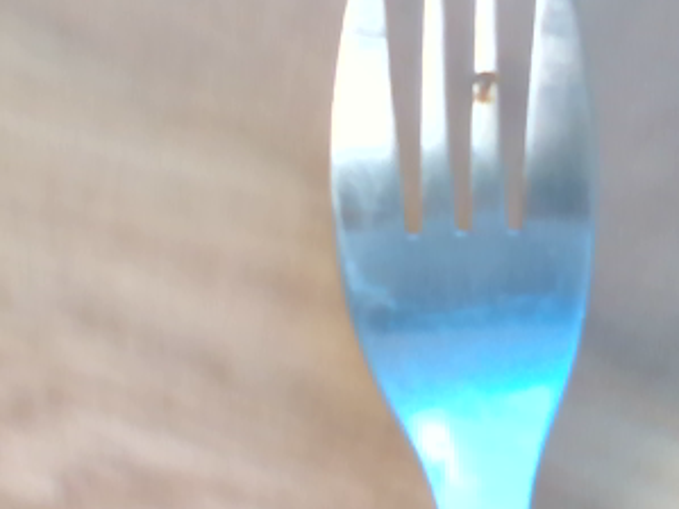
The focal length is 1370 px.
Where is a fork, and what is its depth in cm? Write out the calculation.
Location: (464, 314)
Opposite edges: (346, 294), (587, 294)
Apparent size = 587 - 346 = 241 px
True size: about 2.8 cm
Depth = focal length * true size / apparent size = 1370 * 2.8 / 241 = 15.9 cm
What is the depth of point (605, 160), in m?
0.166
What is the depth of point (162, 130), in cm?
17.2
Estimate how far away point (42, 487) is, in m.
0.173
